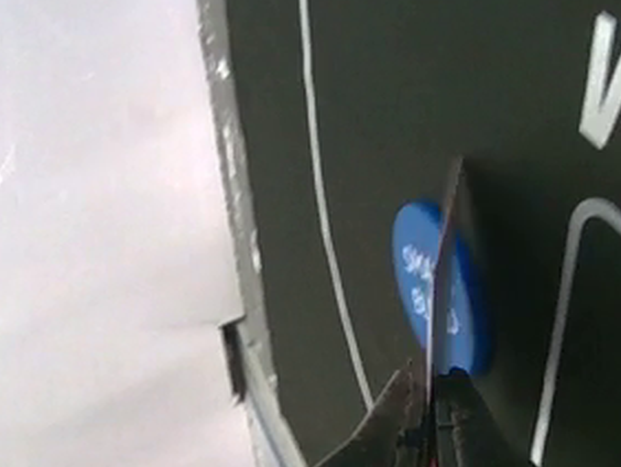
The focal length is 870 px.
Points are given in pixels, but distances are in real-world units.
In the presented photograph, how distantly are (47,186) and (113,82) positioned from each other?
0.079m

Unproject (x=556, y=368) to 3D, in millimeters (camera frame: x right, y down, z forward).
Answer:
(53, 29, 181)

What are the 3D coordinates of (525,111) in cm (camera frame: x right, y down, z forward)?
(4.2, -2.4, 16.6)

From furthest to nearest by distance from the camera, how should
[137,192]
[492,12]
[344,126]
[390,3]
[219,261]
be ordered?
1. [219,261]
2. [137,192]
3. [344,126]
4. [390,3]
5. [492,12]

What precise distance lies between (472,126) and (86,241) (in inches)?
17.23

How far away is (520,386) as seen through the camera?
20.1 centimetres

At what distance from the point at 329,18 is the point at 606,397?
0.151 metres

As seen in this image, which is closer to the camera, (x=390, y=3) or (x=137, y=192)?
(x=390, y=3)

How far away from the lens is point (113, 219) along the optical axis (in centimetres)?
58.4

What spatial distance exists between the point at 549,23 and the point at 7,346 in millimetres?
543

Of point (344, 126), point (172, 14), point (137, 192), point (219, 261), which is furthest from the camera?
point (219, 261)

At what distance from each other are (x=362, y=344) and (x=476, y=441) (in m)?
0.226

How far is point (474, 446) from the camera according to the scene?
0.339 ft

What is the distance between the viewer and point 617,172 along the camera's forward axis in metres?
0.141

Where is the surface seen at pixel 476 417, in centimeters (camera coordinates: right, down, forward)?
(2.3, 2.5, 11.5)

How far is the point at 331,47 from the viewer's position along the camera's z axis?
0.271 m

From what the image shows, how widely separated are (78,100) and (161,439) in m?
0.322

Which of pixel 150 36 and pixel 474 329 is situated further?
pixel 150 36

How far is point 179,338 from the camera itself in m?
0.672

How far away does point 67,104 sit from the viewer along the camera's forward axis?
52.7 centimetres

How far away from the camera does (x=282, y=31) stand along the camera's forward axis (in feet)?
1.045

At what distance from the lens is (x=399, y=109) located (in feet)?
0.752
